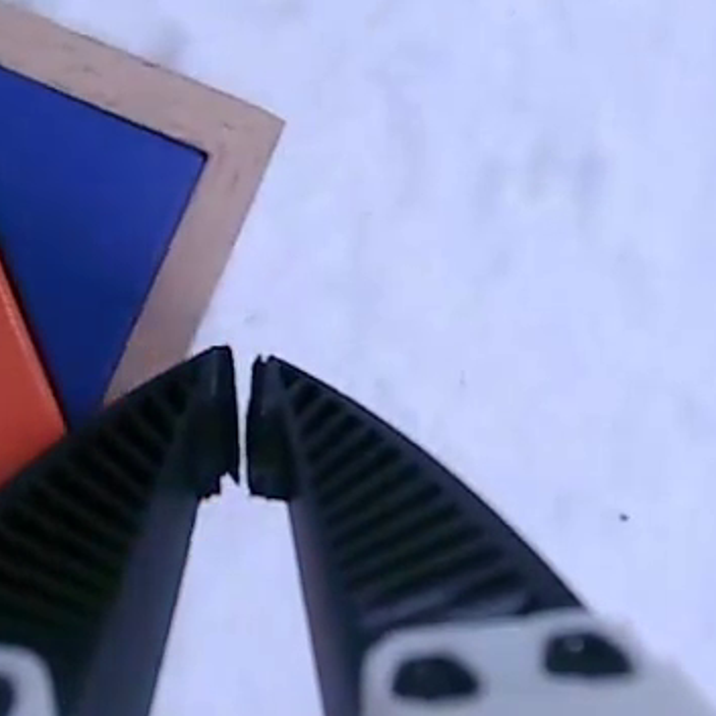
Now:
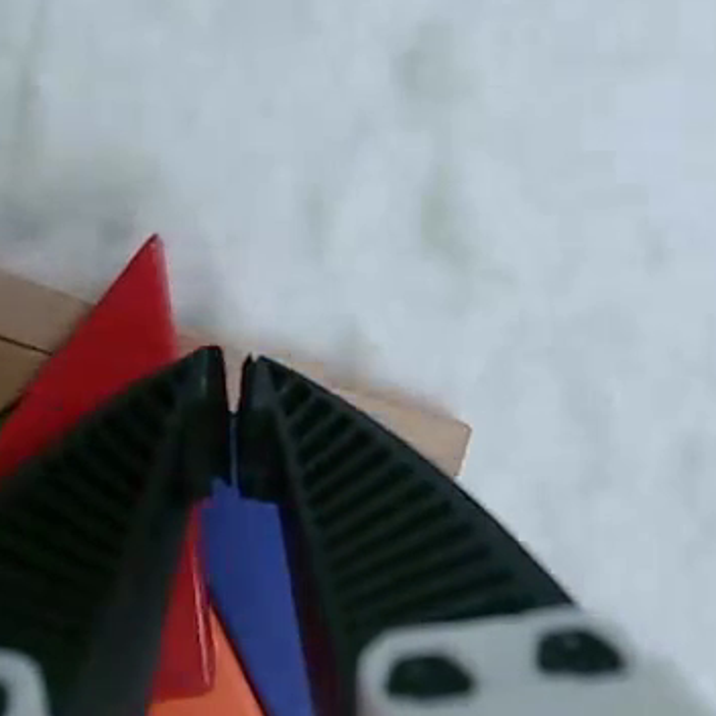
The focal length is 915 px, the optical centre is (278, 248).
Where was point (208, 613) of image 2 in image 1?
[1, 269]
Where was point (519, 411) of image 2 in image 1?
[329, 120]
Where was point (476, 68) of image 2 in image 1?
out of view
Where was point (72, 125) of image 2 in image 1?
out of view
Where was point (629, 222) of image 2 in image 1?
out of view
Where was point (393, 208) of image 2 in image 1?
out of view
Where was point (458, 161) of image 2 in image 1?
out of view
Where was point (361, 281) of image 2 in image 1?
out of view
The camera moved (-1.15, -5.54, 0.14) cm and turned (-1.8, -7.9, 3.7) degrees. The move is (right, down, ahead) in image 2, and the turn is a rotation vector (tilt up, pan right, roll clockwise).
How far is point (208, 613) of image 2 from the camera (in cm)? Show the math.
Same point in image 1: (1, 269)
Lens distortion: small
Without the rotation = (1, 269) rotated by (1.8, 7.9, -3.7) degrees = (135, 253)
Disparity in y = 253 − 613 = -360 px
Pixels from centre = 253 − 248 = 5 px
Depth = (focal length × move down − pixels from centre × move ahead) / disparity = (915 × (-5.54) − 5 × 0.14) / (-360) = (-5069.1 − 0.7) / (-360) = -5069.8 / (-360) = 14.1 cm
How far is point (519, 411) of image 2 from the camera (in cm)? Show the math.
Same point in image 1: (329, 120)
Lens distortion: small
Without the rotation = (329, 120) rotated by (1.8, 7.9, -3.7) degrees = (448, 81)
Disparity in y = 81 − 411 = -330 px
Pixels from centre = 81 − 248 = -167 px
Depth = (focal length × move down − pixels from centre × move ahead) / disparity = (915 × (-5.54) − (-167) × 0.14) / (-330) = (-5069.1 − (-23.38)) / (-330) = -5045.72 / (-330) = 15.3 cm
